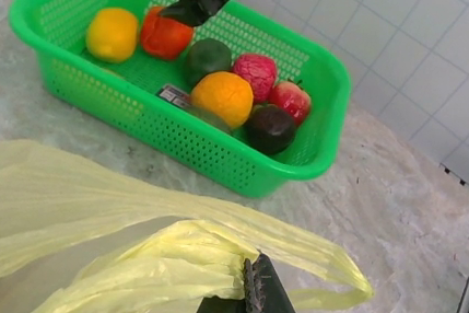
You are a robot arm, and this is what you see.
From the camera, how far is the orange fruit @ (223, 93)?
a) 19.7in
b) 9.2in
a)
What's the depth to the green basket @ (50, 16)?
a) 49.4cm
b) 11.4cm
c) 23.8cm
a)
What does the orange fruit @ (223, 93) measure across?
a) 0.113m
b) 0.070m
b)
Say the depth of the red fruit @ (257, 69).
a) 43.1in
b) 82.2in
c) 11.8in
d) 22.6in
d)
